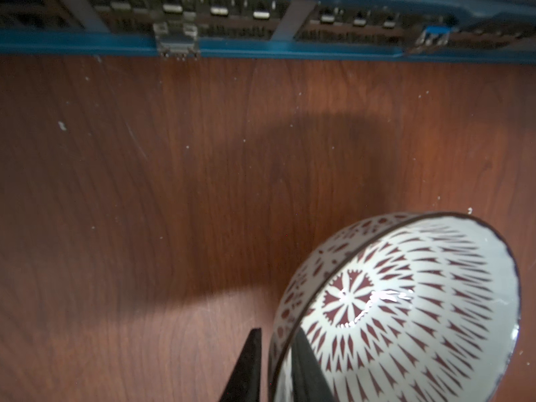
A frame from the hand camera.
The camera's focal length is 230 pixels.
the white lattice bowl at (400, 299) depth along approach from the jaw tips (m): 0.032
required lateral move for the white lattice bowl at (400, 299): right
